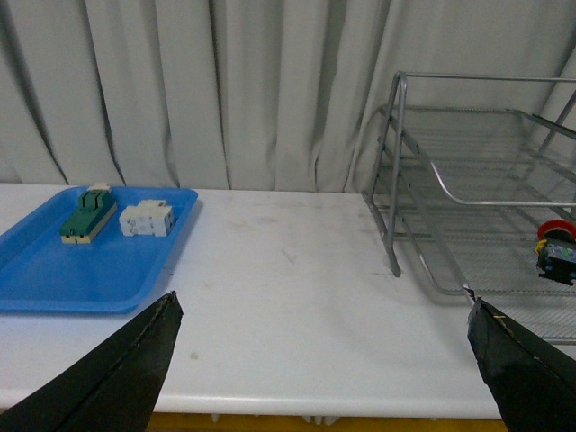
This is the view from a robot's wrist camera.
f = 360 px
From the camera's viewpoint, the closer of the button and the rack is the button.
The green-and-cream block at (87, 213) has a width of 5.2cm.
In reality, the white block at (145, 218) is 8.1cm wide.
